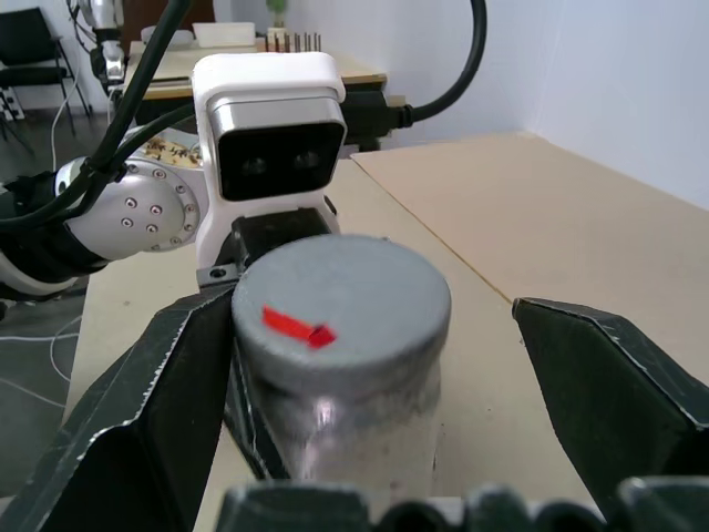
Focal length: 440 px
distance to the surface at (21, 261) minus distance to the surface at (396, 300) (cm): 14
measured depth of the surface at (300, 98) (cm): 13
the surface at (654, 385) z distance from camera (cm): 6
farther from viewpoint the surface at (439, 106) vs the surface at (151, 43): surface at (439, 106)
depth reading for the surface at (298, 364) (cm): 8
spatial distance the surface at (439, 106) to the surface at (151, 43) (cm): 11
